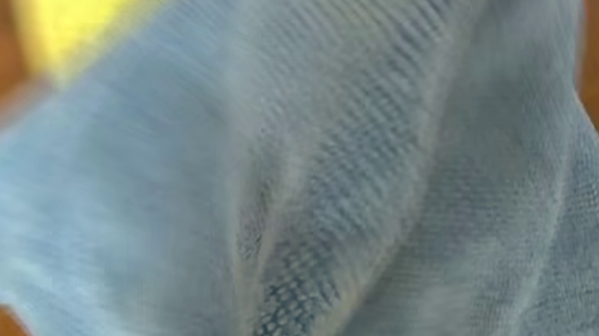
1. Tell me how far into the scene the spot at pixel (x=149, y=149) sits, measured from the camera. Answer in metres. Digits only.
0.191
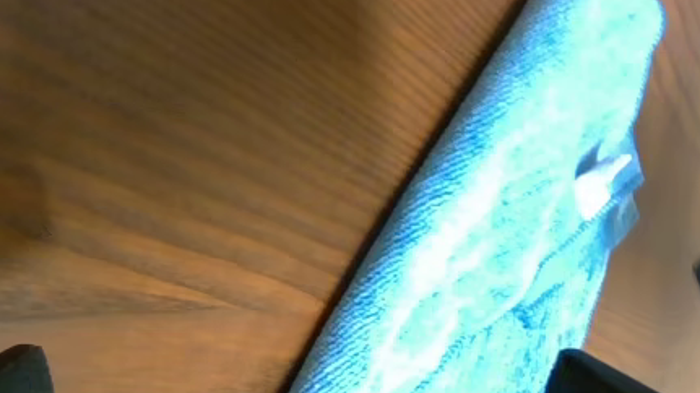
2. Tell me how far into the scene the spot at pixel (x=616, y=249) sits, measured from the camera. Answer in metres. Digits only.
0.379
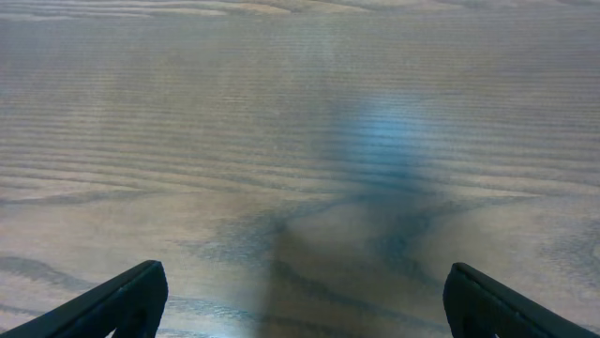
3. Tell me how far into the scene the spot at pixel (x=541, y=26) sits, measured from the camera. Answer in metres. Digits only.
0.258
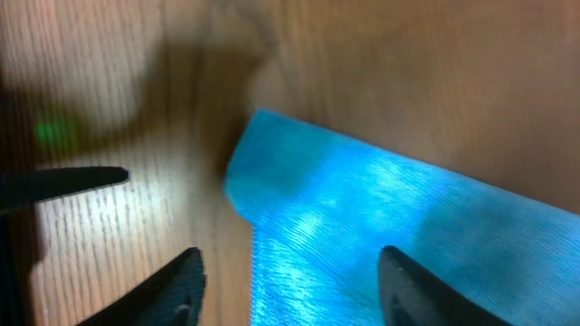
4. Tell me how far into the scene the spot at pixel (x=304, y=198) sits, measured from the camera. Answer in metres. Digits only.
0.190
